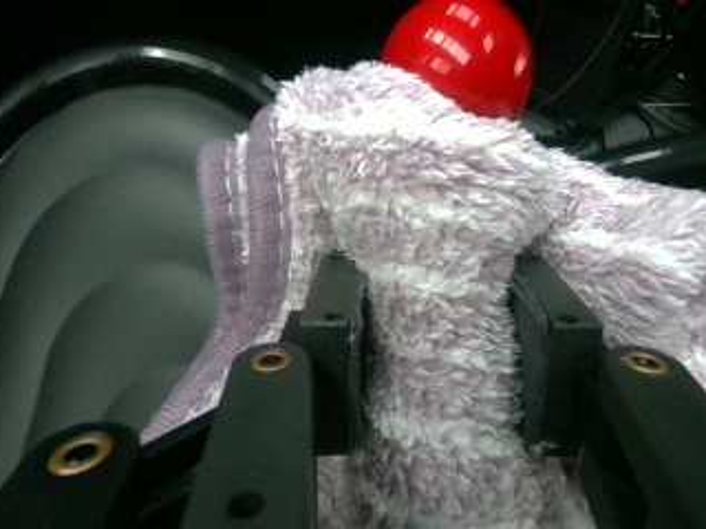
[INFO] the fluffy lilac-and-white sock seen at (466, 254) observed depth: 89 mm
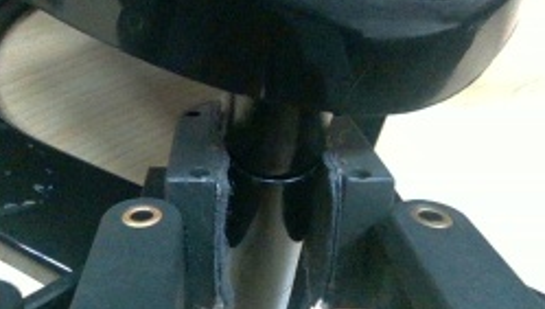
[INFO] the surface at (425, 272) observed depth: 67 mm
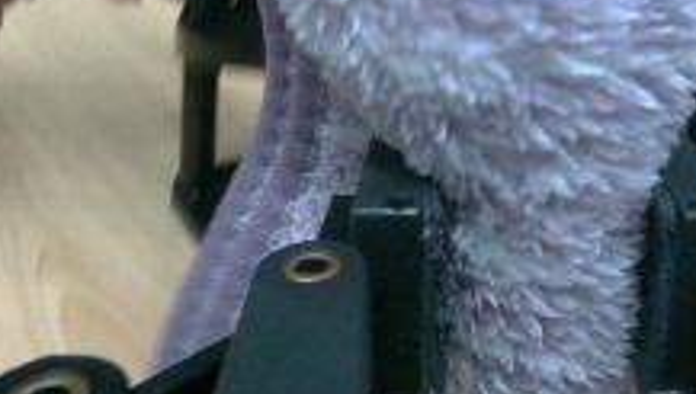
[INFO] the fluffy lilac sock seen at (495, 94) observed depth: 74 mm
